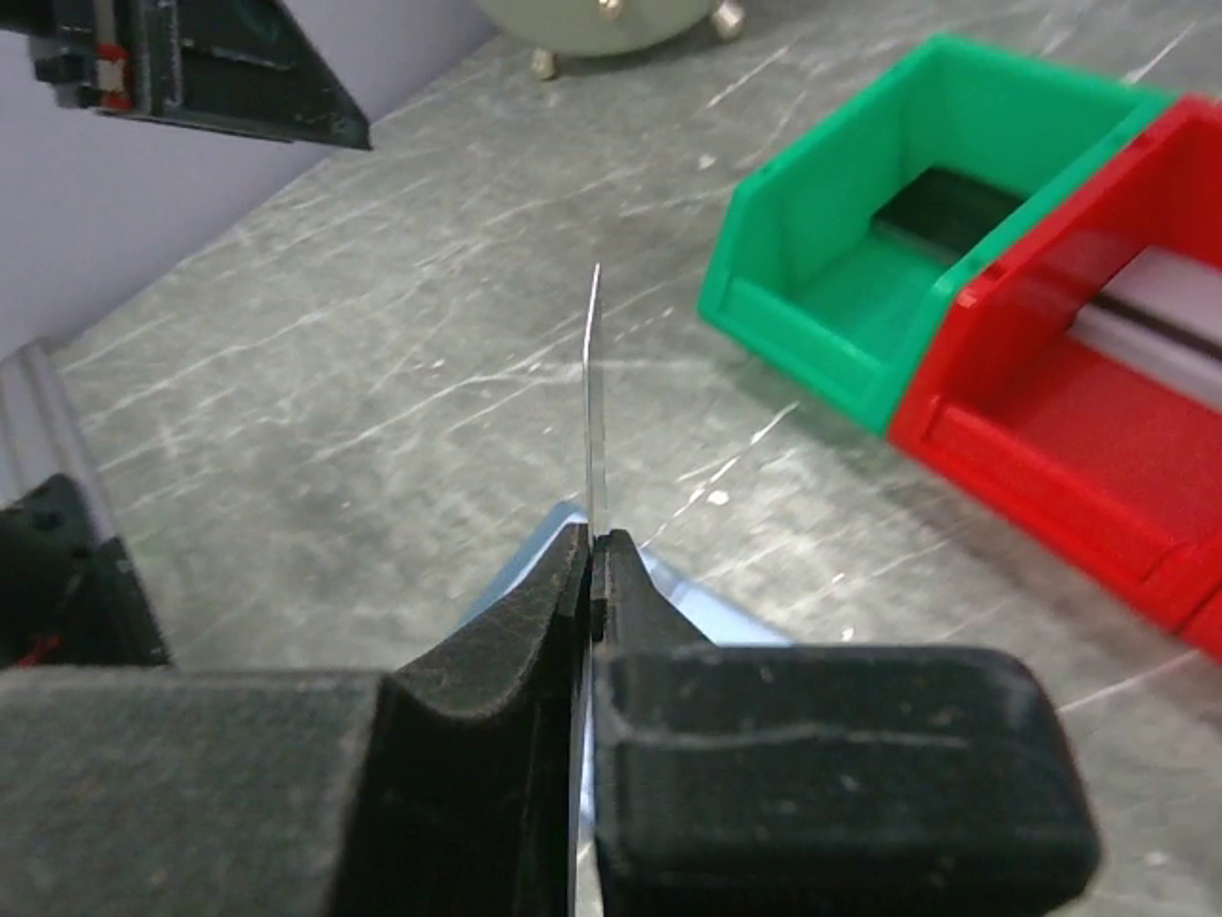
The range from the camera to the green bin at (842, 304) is 15.5 inches.
